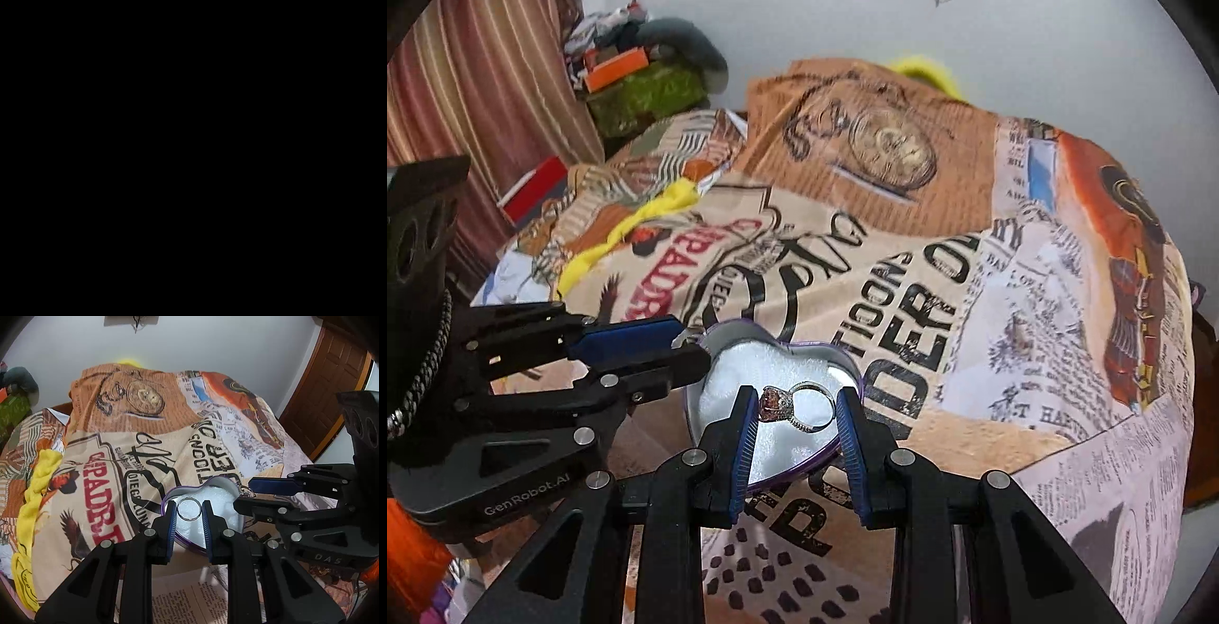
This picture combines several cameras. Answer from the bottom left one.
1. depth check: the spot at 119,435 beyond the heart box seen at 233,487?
Yes.
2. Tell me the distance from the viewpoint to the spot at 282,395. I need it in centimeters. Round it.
It's about 158 centimeters away.
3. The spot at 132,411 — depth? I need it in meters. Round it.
Depth: 0.34 meters.
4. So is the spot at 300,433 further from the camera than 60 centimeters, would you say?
Yes.
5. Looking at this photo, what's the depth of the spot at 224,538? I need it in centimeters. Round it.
It's 8 centimeters away.
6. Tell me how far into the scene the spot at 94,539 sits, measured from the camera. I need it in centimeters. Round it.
About 12 centimeters.
